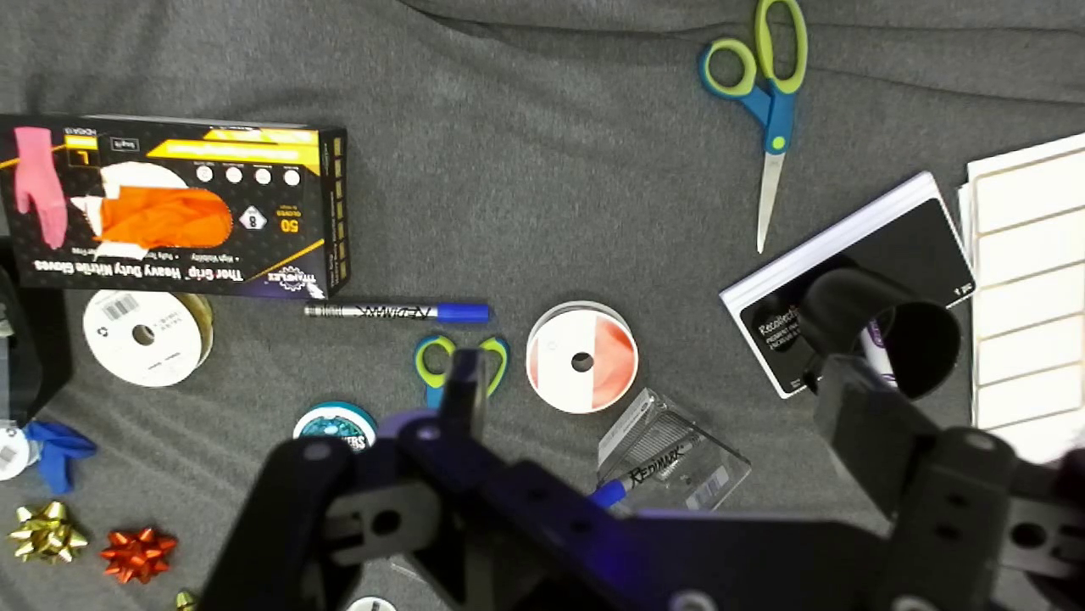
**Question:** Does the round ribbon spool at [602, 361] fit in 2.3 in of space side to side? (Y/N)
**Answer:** N

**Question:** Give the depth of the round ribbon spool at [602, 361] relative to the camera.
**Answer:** 56.2 cm

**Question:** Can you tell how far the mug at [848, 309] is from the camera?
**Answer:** 48.6 cm

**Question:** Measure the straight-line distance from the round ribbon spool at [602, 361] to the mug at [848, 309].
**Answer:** 20.5 cm

